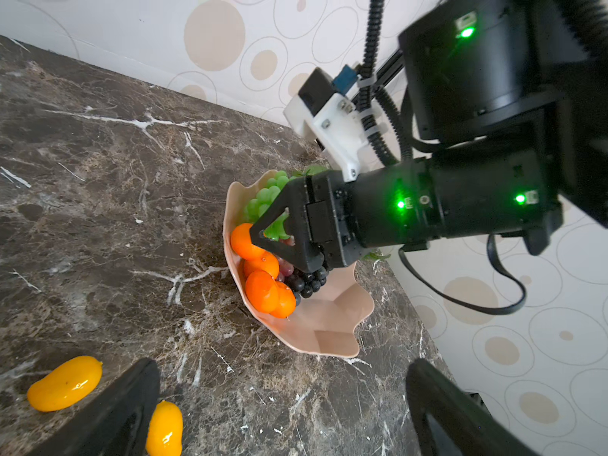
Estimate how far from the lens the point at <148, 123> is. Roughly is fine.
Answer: About 35 cm
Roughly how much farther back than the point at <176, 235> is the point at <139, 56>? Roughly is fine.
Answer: About 8 cm
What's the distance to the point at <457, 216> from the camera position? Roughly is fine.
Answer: About 16 cm
